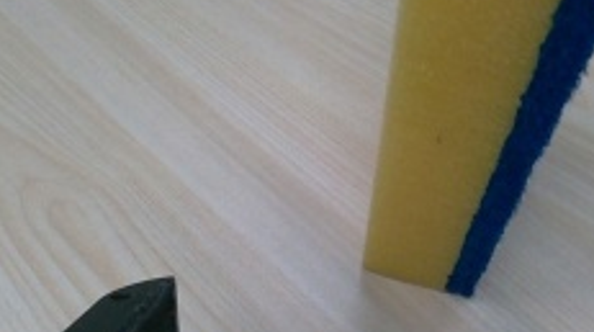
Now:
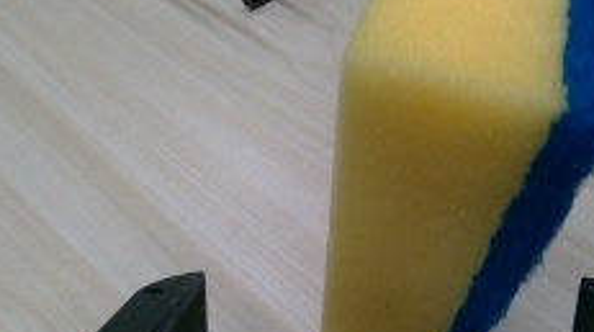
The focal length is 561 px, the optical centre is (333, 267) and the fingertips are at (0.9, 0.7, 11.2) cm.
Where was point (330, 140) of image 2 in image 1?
[377, 55]
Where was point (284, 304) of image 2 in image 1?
[332, 194]
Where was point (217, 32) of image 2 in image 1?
out of view
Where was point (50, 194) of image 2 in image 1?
[116, 94]
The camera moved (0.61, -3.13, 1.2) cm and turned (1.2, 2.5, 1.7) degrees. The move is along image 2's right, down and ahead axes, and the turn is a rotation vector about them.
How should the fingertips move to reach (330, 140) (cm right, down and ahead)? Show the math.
Same point in image 1: (377, 55)
Lens distortion: small
With the camera's turn undone = (377, 55) rotated by (-1.2, -2.5, -1.7) degrees = (346, 68)
Disparity in y = 68 - 140 = -72 px
Pixels from centre = 68 - 267 = -199 px
Depth = (focal length × move down - pixels from centre × move ahead) / disparity = (561 × (-3.13) - (-199) × 1.2) / (-72) = (-1755.93 - (-238.8)) / (-72) = -1517.13 / (-72) = 21.1 cm
Right of the camera = (x - centre x) × depth / focal length = (330 - 333) × 21.1 / 561 = -0.1 cm
Down from the camera = (y - centre y) × depth / focal length = (140 - 267) × 21.1 / 561 = -4.8 cm
From the fingertips = (right, down, depth) - fingertips = (-0.1, -4.8, 21.1) - (0.9, 0.7, 11.2) = (-1.0, -5.5, 9.9) cm
Between the fingers? no
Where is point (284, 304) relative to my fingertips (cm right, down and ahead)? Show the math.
Same point in image 1: (332, 194)
Lens distortion: small
With the camera's turn undone = (332, 194) rotated by (-1.2, -2.5, -1.7) degrees = (306, 206)
Disparity in y = 206 - 304 = -98 px
Pixels from centre = 206 - 267 = -61 px
Depth = (focal length × move down - pixels from centre × move ahead) / disparity = (561 × (-3.13) - (-61) × 1.2) / (-98) = (-1755.93 - (-73.2)) / (-98) = -1682.73 / (-98) = 17.2 cm
Right of the camera = (x - centre x) × depth / focal length = (284 - 333) × 17.2 / 561 = -1.5 cm
Down from the camera = (y - centre y) × depth / focal length = (304 - 267) × 17.2 / 561 = 1.1 cm
From the fingertips = (right, down, depth) - fingertips = (-1.5, 1.1, 17.2) - (0.9, 0.7, 11.2) = (-2.4, 0.4, 6.0) cm
Between the fingers? no
